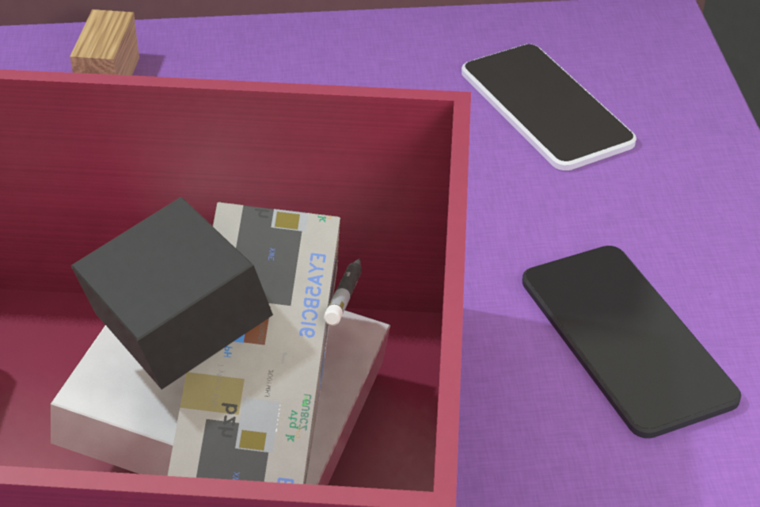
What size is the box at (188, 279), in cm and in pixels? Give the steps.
True size ≈ 7.9 cm
Opposite edges: (111, 331), (235, 248)
Size in pixels = sqrt((235 - 111)^2 + (331 - 248)^2) = 149 px
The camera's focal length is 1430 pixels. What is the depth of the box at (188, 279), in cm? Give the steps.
Depth = focal length * true size / size in pixels = 1430 * 7.9 / 149 = 75.8 cm
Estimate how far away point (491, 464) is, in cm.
83.1
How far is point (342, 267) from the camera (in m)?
0.900
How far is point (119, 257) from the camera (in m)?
0.746
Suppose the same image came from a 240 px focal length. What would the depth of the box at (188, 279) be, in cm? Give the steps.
Depth = focal length * true size / size in pixels = 240 * 7.9 / 149 = 12.7 cm
